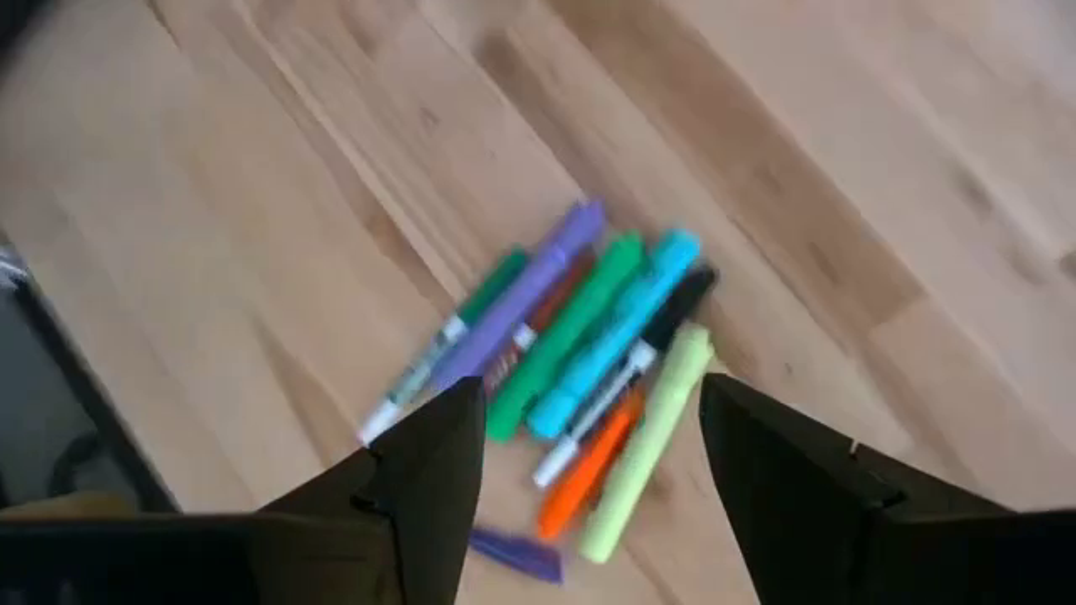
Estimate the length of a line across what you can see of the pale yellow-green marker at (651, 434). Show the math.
Physical size ~ 12.3 cm
Edge pixels: (591, 560), (702, 328)
Size in pixels = sqrt((702 - 591)**2 + (560 - 328)**2) = 257 px
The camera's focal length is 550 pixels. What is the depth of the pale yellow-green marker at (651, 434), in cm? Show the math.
Distance = focal length * physical size / size in pixels = 550 * 12.3 / 257 = 26.3 cm
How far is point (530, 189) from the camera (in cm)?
27.8
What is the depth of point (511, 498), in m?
0.288
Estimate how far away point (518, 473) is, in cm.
28.7
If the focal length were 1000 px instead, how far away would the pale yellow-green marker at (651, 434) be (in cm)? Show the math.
Distance = focal length * physical size / size in pixels = 1000 * 12.3 / 257 = 47.9 cm
